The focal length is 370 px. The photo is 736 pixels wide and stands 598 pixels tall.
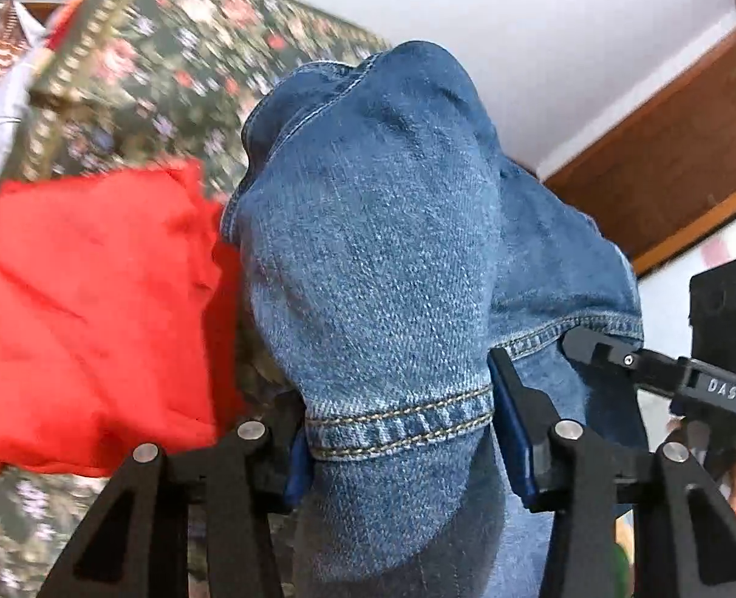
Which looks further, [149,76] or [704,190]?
[704,190]

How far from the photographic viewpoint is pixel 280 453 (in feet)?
0.26

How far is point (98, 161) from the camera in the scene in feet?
0.91

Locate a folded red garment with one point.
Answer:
(88, 317)

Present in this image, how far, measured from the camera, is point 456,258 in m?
0.11

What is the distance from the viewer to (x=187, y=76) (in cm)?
31.0

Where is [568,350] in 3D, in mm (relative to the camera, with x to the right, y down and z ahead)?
(102, 29, 172)

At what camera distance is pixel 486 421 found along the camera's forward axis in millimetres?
93

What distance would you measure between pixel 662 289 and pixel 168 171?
136.1 cm

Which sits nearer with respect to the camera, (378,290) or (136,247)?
(378,290)

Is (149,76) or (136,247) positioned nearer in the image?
(136,247)

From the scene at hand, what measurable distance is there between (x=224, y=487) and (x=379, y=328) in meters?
0.05

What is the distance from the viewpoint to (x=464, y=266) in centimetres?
10.7

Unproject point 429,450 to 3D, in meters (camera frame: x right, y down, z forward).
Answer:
(0.014, 0.038, 0.086)

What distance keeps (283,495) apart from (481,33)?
1585 mm

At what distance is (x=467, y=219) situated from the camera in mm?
113

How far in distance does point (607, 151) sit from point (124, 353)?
2240 mm

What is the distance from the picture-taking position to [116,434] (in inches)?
7.18

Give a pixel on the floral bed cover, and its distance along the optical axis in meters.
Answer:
(167,56), 0.289 meters
